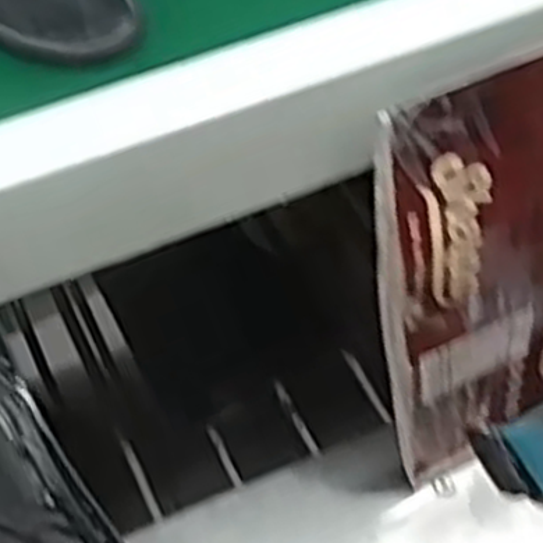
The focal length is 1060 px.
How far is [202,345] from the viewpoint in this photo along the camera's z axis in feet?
2.666

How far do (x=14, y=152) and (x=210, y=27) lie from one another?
15.0cm

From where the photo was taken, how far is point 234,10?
0.590 metres

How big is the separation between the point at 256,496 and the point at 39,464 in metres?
0.406

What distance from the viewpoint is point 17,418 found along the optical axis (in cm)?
37.2

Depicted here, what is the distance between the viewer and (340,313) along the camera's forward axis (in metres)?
0.866

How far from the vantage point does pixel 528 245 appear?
2.065 ft

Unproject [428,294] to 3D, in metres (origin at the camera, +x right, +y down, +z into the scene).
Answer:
(0.089, 0.013, 0.617)

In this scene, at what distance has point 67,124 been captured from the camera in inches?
19.88

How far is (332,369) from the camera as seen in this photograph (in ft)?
2.789

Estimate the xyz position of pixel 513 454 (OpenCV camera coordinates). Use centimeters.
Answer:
(9.5, 7.2, 42.9)

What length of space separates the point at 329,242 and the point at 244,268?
82mm

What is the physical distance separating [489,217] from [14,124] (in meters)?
0.266

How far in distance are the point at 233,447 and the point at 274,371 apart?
0.068m

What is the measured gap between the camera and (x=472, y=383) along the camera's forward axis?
70.4 cm

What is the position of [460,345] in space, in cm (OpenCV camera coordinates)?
(11.6, 4.6, 66.7)

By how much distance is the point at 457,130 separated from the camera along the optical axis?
1.810 feet
